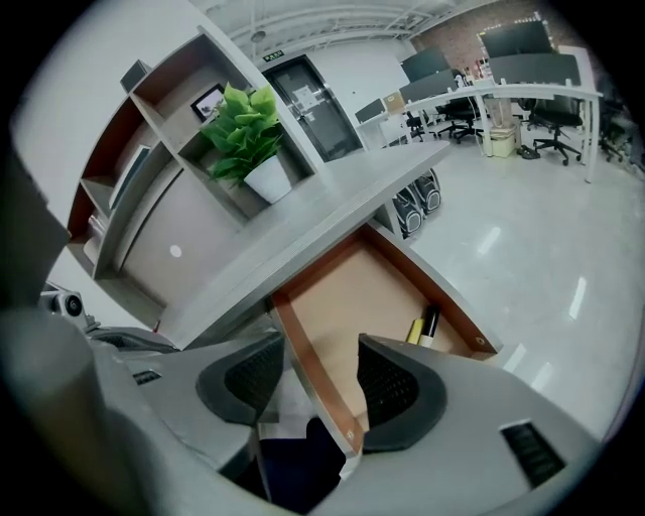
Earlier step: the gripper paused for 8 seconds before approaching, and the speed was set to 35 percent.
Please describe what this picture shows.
The picture shows a wide-angle view of an office in which a gripper is positioned over an open drawer holding markers, with a potted plant, shelves, desks and chairs beyond it.
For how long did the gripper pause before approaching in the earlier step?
8 seconds
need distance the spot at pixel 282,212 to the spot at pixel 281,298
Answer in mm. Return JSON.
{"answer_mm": 143}
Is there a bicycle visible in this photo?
No, there is no bicycle visible in this photo.
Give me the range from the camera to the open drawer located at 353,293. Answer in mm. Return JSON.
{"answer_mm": 222}
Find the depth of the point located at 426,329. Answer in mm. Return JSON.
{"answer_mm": 156}
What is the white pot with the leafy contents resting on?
The white pot is resting on the grey surface in front of the shelving unit.
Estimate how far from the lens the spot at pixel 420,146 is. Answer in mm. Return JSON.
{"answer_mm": 139}
